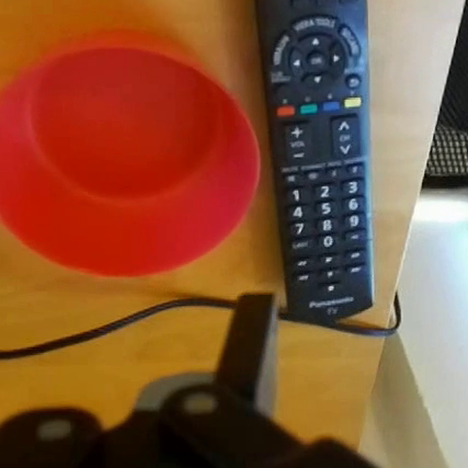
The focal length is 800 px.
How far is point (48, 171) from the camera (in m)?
0.392
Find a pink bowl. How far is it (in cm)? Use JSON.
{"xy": [121, 158], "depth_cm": 40.0}
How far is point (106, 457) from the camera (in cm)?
10.9
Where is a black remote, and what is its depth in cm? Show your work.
Pixel: (320, 129)
Opposite edges: (271, 135), (369, 130)
Size in the image = √((369 - 271)² + (135 - 130)²) = 98 px
Physical size ≈ 4.8 cm
Depth = focal length × physical size / size in the image = 800 × 4.8 / 98 = 39.2 cm
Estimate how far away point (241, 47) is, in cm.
38.0
